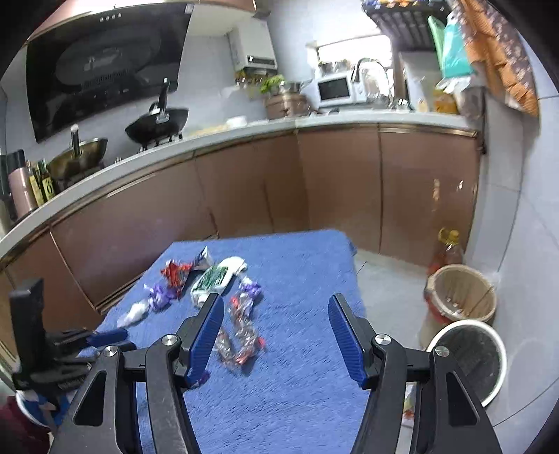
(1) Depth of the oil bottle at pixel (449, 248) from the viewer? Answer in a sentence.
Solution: The oil bottle at pixel (449, 248) has a depth from the camera of 67.4 cm.
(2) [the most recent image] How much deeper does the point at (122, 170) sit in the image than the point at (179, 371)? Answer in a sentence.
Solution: Depth-wise, the point at (122, 170) exceeds the point at (179, 371) by 45.7 cm.
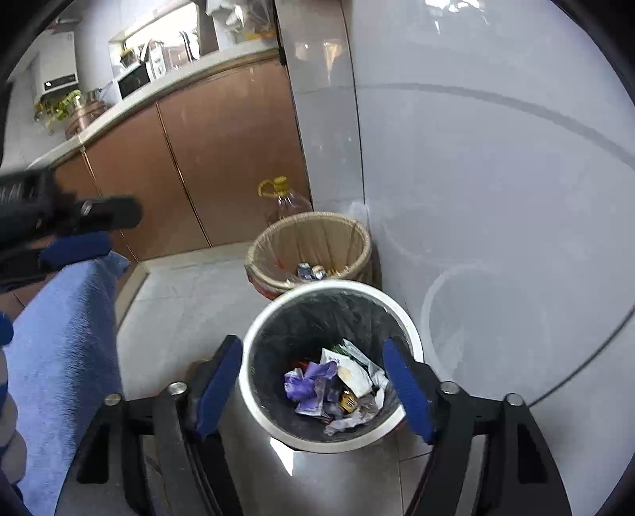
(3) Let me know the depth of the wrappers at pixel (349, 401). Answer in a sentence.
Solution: The z-distance from the camera to the wrappers at pixel (349, 401) is 40.3 cm.
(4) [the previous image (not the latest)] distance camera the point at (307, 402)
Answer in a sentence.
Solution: From the lens, the point at (307, 402) is about 22.0 cm away.
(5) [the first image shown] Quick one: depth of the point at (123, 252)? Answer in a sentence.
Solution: From the lens, the point at (123, 252) is about 59.4 cm away.
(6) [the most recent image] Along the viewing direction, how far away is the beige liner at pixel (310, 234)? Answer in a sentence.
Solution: From the lens, the beige liner at pixel (310, 234) is about 67.3 cm away.
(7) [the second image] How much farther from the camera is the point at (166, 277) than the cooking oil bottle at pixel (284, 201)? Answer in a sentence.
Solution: The camera's distance to the point at (166, 277) is greater than its distance to the cooking oil bottle at pixel (284, 201) by 29.8 cm.
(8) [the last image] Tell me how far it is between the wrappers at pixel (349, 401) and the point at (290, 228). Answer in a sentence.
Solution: Going straight from the wrappers at pixel (349, 401) to the point at (290, 228) covers 44.9 cm.
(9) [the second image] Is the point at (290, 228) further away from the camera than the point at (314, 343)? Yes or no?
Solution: Yes.
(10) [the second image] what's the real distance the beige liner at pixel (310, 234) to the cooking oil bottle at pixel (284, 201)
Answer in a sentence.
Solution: The actual distance between the beige liner at pixel (310, 234) and the cooking oil bottle at pixel (284, 201) is close to 15.0 cm.
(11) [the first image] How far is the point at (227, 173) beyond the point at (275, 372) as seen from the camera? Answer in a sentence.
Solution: The camera's distance to the point at (227, 173) is greater than its distance to the point at (275, 372) by 55.5 cm.
